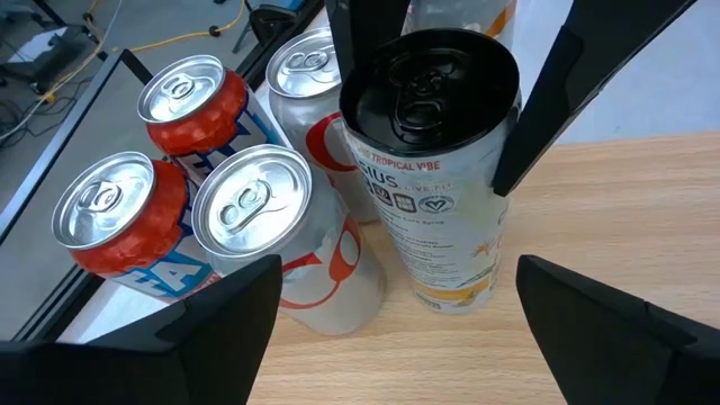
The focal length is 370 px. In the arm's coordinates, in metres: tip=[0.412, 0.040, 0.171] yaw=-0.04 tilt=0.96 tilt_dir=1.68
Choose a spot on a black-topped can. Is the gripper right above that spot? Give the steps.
Black-topped can: pixel (433, 169)
Spot straight below the gripper: (428, 358)
Gap right in the image ≈ 0.015 m
Gap up in the image ≈ 0.022 m
Image right, in the arm's axes = (cos(yaw), sin(yaw)) = (cos(-0.04), sin(-0.04)) = (0.999, -0.040)
Image up, in the arm's axes = (-sin(yaw), cos(yaw)) = (0.040, 0.999)
Move = gap right × image right + gap up × image up = 0.015 × (0.999, -0.040) + 0.022 × (0.040, 0.999) = (0.016, 0.021) m
Target = tip + move = (0.412, 0.040) + (0.016, 0.021) = (0.428, 0.061) m
Length of the move = √(0.016² + 0.021²) = 0.026 m
Lined up (within 0.02 m)? 0.026 ≥ 0.02, so no
